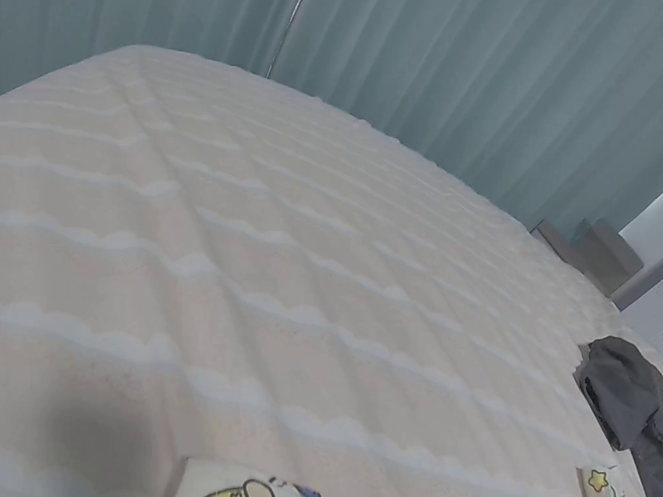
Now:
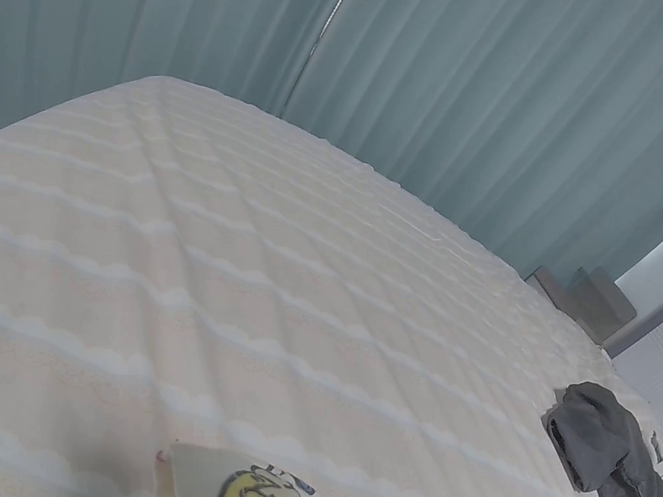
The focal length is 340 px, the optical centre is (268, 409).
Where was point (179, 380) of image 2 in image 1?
[214, 362]
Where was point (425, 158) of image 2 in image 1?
[421, 113]
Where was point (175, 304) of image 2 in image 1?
[194, 272]
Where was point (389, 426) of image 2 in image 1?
[444, 396]
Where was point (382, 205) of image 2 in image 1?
[388, 161]
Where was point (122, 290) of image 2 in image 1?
[130, 261]
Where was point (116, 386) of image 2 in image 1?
[137, 377]
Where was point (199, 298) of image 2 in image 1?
[221, 264]
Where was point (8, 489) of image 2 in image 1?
out of view
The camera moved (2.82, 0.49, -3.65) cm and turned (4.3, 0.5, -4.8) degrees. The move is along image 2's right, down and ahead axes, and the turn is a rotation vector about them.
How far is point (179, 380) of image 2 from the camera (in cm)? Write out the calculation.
Same point in image 1: (214, 362)
Lens distortion: small
Corrected for the turn = (214, 362) rotated by (-4.3, -0.5, 4.8) degrees = (214, 383)
Disparity in x = 214 - 179 = 35 px
Pixels from centre = 214 - 268 = -54 px
Depth = (focal length * move right - pixels from centre * move ahead) / disparity = (340 * 2.82 - (-54) * (-3.65)) / 35 = (958.8 - 197.1) / 35 = 761.7 / 35 = 21.8 cm
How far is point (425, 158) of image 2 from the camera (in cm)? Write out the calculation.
Same point in image 1: (421, 113)
Lens distortion: too large to triangulate
Estimated depth ≈ 92.1 cm
